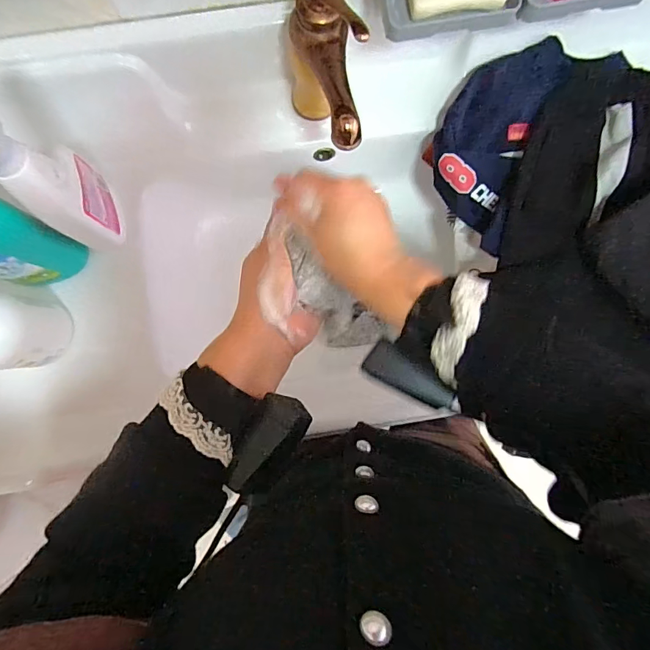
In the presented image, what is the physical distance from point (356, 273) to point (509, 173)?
1.148ft

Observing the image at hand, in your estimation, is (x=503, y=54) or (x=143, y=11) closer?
(x=143, y=11)

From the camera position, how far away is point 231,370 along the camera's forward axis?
0.32 m

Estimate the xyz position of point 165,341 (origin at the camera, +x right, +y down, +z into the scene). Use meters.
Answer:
(-0.217, 0.021, 0.593)

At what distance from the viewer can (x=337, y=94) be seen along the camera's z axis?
41.8 centimetres

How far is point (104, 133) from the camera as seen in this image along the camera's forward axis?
1.733 feet

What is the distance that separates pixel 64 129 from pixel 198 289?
0.25 metres

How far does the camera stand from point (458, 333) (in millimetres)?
299

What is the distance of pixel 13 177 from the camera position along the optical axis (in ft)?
1.19

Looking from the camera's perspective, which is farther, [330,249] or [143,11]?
[143,11]

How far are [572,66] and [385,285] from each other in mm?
457

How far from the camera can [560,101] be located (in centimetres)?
54.9

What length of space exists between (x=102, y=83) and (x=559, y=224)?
574 millimetres

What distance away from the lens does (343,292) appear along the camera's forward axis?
1.203ft

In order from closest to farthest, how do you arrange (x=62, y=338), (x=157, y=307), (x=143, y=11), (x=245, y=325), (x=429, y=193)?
1. (x=245, y=325)
2. (x=143, y=11)
3. (x=62, y=338)
4. (x=157, y=307)
5. (x=429, y=193)

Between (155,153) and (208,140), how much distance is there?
70 mm

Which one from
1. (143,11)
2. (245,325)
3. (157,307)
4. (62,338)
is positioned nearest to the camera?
(245,325)

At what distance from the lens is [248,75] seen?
536mm

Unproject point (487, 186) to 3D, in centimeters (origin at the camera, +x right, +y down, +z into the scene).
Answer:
(21.2, -18.3, 57.2)

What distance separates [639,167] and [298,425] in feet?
1.66

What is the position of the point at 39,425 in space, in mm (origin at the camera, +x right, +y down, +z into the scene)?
(-349, 121, 535)

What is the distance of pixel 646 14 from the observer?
575 mm

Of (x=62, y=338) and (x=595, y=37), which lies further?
(x=595, y=37)
